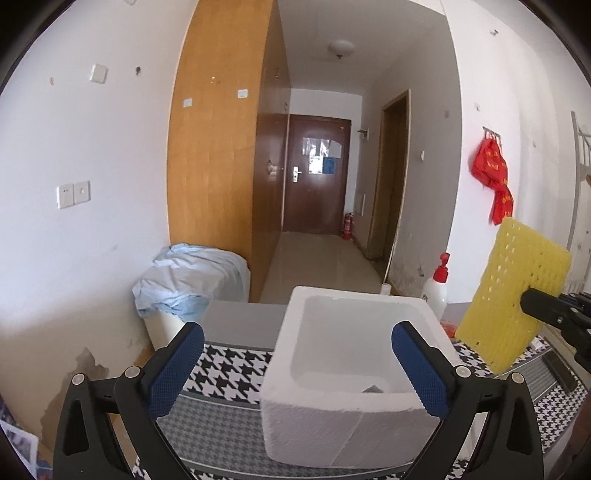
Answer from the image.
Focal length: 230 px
[request] Compare the white foam box near 343,369 with pixel 293,256: which one is closer to the camera?
[reply] white foam box near 343,369
[request] Which object has the greater depth, pixel 374,408 or pixel 335,326?
[reply] pixel 335,326
[request] depth of pixel 337,340
Give it in mm. Digits only.
[reply] 291
